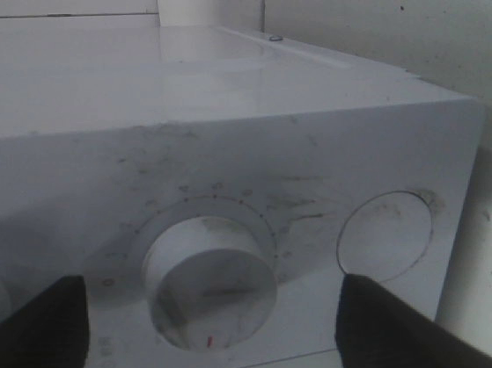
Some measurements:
the round disc left/right of gripper:
right
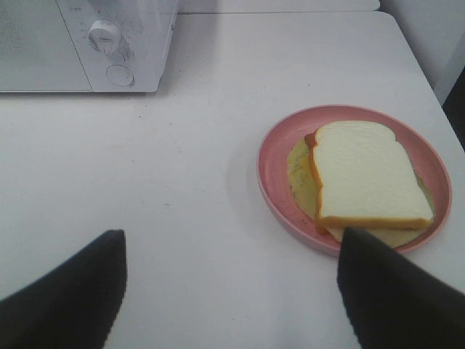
the round pink plate @ column 272, row 156 left/right of gripper:
right
